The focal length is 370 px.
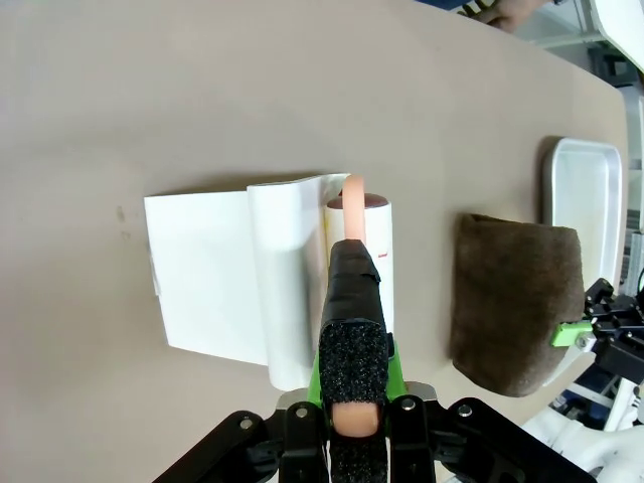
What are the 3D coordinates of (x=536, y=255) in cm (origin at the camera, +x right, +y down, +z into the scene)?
(18.2, 0.7, 27.4)

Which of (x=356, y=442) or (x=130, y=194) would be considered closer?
(x=356, y=442)

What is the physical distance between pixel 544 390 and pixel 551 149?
1.360ft

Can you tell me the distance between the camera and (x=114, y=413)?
8.77 inches

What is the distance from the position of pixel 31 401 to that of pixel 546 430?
2.972 feet

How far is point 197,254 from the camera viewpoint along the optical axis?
0.666ft

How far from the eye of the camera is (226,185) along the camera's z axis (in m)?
0.237

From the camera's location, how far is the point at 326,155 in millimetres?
266

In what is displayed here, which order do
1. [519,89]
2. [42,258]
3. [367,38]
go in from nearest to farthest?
[42,258] → [367,38] → [519,89]

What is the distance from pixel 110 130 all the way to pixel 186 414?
212 millimetres

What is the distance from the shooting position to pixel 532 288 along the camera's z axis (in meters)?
0.275

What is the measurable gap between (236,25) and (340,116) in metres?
0.104

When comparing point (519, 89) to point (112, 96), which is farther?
point (519, 89)

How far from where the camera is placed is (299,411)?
9.8 cm

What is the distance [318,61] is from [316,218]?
0.142 m

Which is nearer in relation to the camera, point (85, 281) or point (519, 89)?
point (85, 281)

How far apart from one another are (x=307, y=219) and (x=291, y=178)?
9.2cm

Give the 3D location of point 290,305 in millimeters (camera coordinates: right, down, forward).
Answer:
(-16, 28, 174)

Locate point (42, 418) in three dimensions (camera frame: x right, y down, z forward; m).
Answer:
(-0.212, 0.130, 0.195)

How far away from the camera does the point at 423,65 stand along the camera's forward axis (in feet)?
0.961

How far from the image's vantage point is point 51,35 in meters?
0.161

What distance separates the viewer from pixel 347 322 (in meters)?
0.096

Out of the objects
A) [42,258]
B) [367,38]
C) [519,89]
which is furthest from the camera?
[519,89]
